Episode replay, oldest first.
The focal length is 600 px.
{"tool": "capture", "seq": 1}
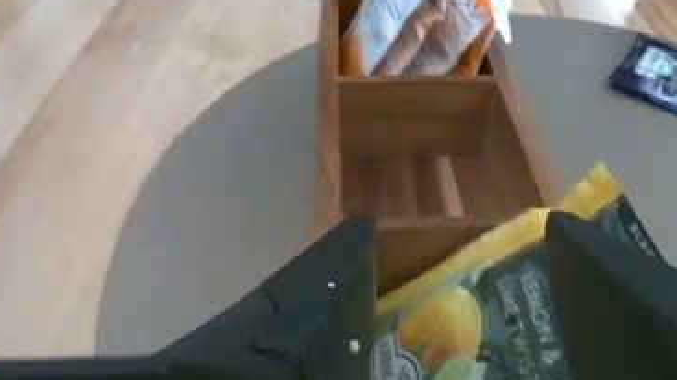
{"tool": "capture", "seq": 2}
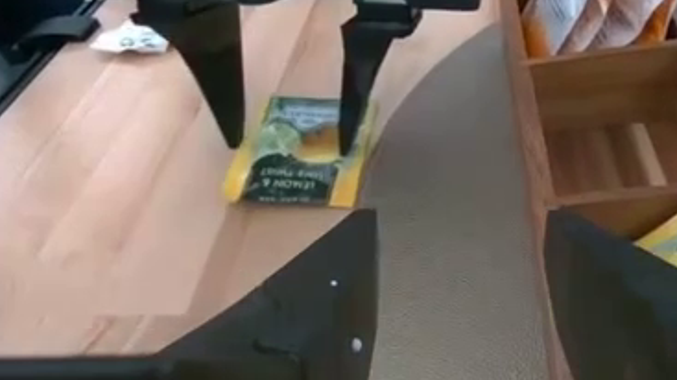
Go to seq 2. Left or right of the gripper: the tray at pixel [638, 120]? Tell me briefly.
My answer: right.
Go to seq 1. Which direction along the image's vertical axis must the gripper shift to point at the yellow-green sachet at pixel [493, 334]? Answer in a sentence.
Go down.
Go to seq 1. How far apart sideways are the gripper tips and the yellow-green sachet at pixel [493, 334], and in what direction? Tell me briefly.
1.0 centimeters to the right, roughly.
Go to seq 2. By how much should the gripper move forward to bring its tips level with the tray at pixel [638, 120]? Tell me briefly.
15.5 centimeters more.
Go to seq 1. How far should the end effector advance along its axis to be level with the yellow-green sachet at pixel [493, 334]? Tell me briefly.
Estimated 3.0 centimeters.
